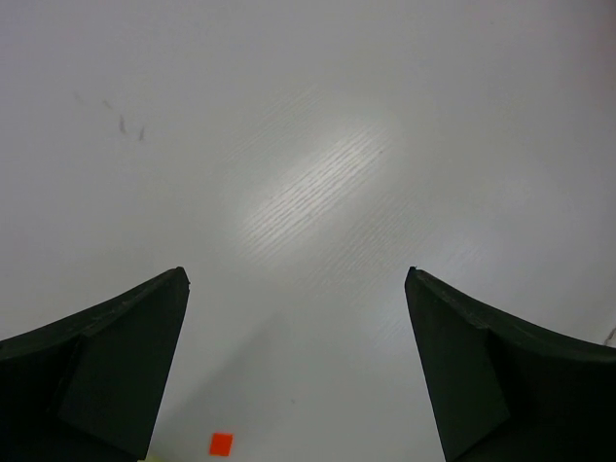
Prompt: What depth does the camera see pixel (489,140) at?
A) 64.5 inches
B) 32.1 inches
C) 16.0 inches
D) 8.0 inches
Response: C)

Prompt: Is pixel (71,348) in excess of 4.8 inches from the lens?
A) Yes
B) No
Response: B)

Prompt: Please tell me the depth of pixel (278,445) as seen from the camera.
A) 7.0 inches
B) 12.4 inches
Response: B)

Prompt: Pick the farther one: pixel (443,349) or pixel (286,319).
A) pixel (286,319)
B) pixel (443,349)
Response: A)

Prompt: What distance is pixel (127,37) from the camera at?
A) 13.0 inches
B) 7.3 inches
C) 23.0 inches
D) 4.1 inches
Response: A)

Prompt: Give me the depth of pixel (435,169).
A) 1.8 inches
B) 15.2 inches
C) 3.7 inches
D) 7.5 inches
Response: B)

